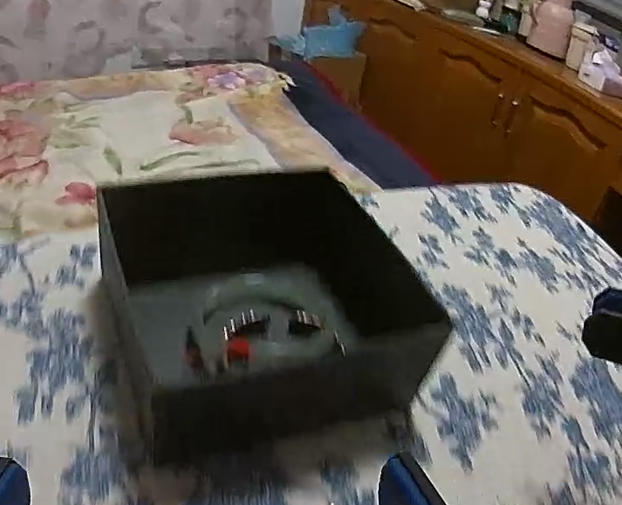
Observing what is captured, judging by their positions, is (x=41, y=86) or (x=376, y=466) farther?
(x=41, y=86)

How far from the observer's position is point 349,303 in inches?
11.34

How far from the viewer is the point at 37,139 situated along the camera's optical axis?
0.973 meters

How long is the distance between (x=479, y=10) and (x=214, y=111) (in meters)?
1.110

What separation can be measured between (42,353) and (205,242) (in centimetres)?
10.5

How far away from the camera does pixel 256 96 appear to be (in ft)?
4.251

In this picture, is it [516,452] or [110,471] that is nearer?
[110,471]

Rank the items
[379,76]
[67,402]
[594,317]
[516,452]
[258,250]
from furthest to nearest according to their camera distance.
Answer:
[379,76] > [258,250] > [516,452] > [67,402] > [594,317]

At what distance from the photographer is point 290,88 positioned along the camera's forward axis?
1.374m

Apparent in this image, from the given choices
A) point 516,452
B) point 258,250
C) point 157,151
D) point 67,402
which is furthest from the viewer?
point 157,151

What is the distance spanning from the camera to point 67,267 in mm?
278

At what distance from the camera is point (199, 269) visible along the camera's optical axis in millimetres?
290

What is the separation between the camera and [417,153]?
5.992 feet

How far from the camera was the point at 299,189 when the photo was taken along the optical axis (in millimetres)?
297

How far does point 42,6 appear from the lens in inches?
64.84

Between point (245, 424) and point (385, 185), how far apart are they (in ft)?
2.984

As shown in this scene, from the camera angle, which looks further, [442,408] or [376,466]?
[442,408]

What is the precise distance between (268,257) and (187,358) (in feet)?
0.277

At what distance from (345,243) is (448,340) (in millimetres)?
90

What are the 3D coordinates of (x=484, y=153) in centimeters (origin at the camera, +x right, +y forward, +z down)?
(54.1, 158.4, -30.9)

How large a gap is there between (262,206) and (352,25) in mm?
1834

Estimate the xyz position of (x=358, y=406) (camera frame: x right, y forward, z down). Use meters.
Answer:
(0.022, 0.225, 0.066)

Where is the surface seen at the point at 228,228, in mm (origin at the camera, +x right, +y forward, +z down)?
(-44, 288, -13)
